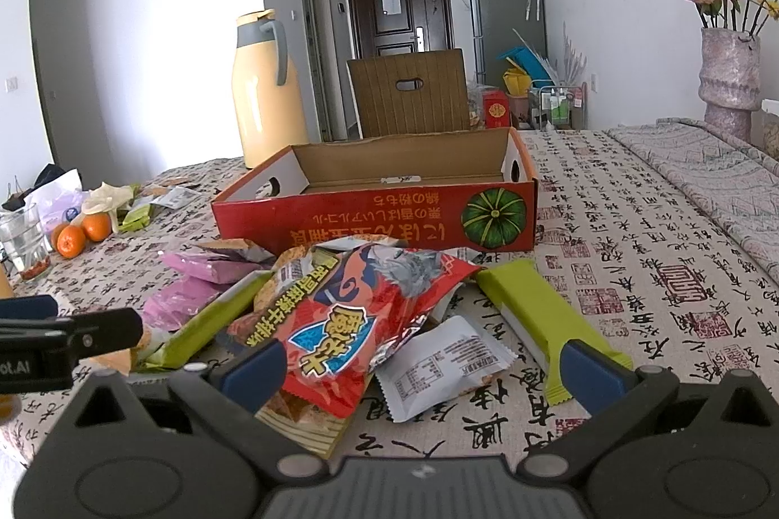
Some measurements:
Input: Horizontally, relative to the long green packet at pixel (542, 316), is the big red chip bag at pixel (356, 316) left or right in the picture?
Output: Left.
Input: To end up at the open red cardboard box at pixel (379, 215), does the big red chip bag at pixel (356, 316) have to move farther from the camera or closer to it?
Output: Farther.
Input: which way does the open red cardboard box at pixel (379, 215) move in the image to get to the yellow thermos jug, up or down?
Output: Up.
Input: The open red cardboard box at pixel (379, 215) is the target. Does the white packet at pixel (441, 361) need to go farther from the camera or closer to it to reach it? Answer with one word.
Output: Farther.
